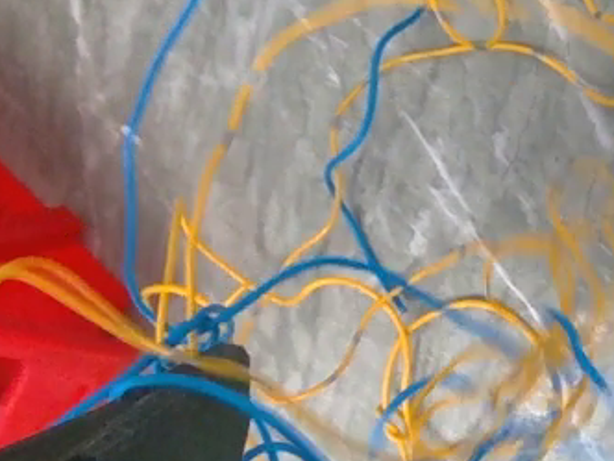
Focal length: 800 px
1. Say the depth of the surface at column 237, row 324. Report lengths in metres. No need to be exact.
~0.27m
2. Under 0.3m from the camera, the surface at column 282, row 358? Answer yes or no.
yes
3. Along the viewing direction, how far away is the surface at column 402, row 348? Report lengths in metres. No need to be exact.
~0.23m
